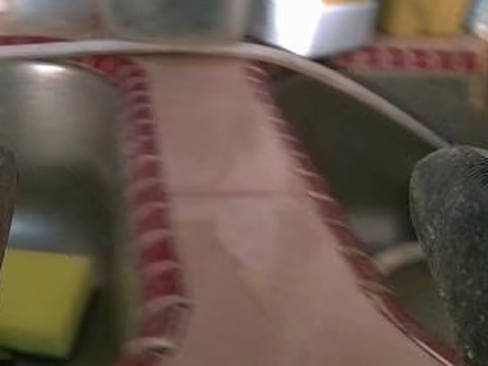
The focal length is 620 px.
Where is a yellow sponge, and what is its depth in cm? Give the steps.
Position in the image: (43, 292)
Edges: (27, 353), (52, 253)
Apparent size = √((52 - 27)² + (353 - 253)²) = 103 px
True size ≈ 6.6 cm
Depth = focal length × true size / apparent size = 620 × 6.6 / 103 = 39.7 cm
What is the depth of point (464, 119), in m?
0.456
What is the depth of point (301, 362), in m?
0.177
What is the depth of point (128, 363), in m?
0.177
